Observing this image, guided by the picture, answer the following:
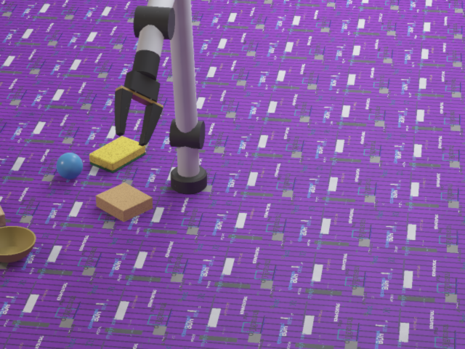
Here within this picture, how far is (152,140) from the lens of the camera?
3.210 meters

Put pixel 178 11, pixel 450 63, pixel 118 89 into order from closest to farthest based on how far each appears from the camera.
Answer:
1. pixel 118 89
2. pixel 178 11
3. pixel 450 63

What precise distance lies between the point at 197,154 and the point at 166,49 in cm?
72.7

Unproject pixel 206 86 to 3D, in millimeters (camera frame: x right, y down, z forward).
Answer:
(-63, -213, 3449)

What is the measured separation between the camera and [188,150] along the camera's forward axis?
2.960 m

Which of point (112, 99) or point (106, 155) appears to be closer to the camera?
point (106, 155)

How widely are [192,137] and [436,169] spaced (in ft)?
1.794

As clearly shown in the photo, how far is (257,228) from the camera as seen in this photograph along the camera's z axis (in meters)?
2.874

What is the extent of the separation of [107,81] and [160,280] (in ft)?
2.937

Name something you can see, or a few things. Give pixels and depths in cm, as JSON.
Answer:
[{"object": "box", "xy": [124, 202], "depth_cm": 291.7}]

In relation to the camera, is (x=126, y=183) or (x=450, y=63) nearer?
(x=126, y=183)

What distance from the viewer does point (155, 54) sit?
2544 millimetres

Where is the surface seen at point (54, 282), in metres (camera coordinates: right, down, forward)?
(-0.340, 0.206, 2.711)

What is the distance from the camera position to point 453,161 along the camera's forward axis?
3.112m

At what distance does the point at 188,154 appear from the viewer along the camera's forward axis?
2.964 meters

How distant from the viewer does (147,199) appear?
292.8cm

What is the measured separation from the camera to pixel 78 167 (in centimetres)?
303.3

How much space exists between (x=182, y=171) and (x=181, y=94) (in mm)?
189
